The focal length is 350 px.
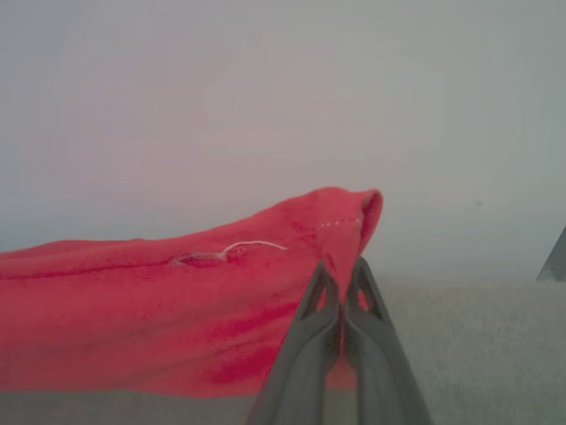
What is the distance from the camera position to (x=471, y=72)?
0.251 m

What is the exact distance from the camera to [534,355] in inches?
8.23

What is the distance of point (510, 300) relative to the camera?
0.811 ft

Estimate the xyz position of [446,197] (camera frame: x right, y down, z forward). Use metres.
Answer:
(0.168, -0.015, 0.344)

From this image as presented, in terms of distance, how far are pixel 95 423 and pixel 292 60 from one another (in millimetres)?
272

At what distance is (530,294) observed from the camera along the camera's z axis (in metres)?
0.249

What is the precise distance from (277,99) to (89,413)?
250mm

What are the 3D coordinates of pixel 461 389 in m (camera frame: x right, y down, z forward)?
(0.108, 0.108, 0.201)

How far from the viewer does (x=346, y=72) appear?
0.881ft

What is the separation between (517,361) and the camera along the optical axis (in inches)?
8.20

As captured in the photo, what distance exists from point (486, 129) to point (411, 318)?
0.573 feet

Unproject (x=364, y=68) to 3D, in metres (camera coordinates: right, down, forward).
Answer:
(0.063, -0.112, 0.263)

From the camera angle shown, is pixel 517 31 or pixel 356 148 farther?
pixel 356 148

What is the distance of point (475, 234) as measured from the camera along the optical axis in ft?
1.238

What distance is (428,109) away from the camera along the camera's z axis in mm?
279

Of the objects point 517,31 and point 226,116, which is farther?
point 226,116

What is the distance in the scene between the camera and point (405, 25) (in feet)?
0.775

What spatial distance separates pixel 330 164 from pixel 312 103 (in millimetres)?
66

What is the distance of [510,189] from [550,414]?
21.5 cm

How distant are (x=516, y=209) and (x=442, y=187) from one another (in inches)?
3.69
